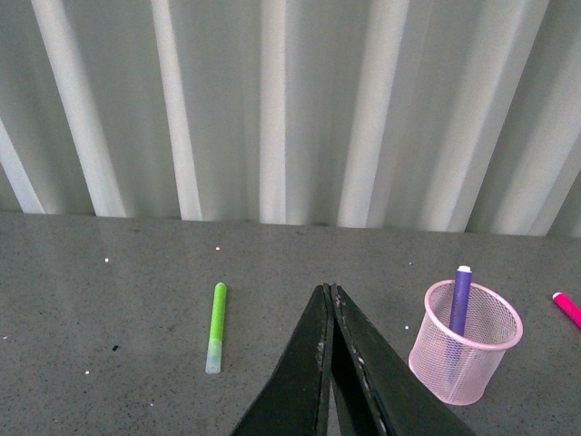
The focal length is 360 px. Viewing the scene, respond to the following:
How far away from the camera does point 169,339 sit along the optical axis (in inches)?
16.88

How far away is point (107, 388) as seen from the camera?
0.37 meters

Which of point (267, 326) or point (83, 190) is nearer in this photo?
point (267, 326)

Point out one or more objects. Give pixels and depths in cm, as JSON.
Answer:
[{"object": "cup", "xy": [466, 343], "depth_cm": 32.3}]

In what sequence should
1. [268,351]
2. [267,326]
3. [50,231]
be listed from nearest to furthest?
[268,351] → [267,326] → [50,231]

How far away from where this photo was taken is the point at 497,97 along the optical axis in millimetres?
533

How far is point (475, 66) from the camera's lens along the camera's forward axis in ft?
1.74

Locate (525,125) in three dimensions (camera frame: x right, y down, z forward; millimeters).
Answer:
(385, -160, 589)

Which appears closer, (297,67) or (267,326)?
(267,326)

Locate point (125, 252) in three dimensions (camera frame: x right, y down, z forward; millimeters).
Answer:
(-263, 46, 576)

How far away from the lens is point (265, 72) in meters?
0.53

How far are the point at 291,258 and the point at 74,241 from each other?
1.183 feet

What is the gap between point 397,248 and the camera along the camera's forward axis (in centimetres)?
62.4

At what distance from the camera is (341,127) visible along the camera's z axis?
59.8cm

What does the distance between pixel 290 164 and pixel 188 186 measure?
179 millimetres

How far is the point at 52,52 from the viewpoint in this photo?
19.84 inches

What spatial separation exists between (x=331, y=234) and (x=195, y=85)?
0.33 m

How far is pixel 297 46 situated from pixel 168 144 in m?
0.27
